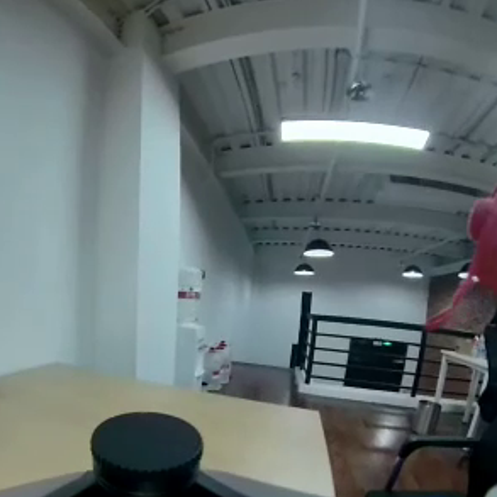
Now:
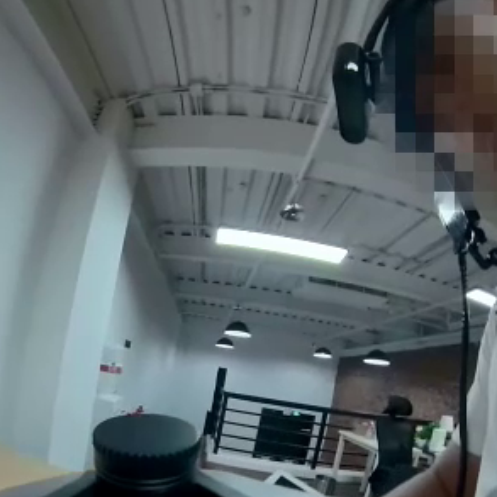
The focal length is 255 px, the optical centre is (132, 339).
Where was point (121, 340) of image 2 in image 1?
[195, 265]
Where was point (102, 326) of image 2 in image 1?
[173, 250]
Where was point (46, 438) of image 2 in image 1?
[131, 364]
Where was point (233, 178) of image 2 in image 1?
[283, 69]
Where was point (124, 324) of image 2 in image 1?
[195, 251]
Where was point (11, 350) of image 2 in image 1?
[82, 276]
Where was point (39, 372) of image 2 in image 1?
[115, 295]
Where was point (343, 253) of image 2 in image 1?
[424, 139]
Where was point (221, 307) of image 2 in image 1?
[295, 230]
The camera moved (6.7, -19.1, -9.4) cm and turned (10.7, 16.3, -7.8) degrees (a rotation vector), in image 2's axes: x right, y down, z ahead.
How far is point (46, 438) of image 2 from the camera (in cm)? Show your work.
Match in image 1: (131, 364)
Lens distortion: too large to triangulate
Depth by eye ≈ 124.0 cm
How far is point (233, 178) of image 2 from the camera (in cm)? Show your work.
Match in image 1: (283, 69)
Lens distortion: too large to triangulate
Depth by eye ≈ 204.0 cm
